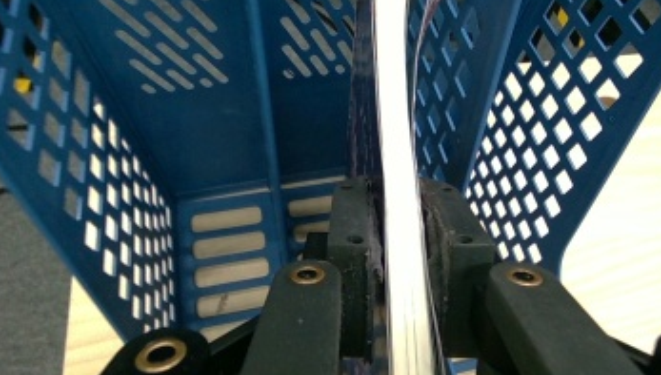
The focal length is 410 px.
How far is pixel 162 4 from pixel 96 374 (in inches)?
10.22

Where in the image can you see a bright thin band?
(397,155)

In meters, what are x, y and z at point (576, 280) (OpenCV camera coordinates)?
(0.218, 0.083, 0.351)

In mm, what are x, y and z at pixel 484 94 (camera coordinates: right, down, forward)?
(59, -36, 156)

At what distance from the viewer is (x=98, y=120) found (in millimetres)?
217

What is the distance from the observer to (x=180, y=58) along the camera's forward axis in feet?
0.773

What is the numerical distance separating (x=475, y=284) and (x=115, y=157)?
215 millimetres

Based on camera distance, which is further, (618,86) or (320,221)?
(320,221)

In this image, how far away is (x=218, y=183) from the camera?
0.358m

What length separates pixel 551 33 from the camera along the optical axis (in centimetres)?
22.8

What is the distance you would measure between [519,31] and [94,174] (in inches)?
9.90

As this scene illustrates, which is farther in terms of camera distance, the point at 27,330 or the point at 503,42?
the point at 27,330

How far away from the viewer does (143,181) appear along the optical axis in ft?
0.912

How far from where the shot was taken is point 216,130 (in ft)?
0.967

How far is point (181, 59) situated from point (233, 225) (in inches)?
6.34

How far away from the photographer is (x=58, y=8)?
0.629 ft

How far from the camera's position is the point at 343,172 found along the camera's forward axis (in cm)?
38.5

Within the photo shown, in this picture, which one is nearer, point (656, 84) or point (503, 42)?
point (503, 42)
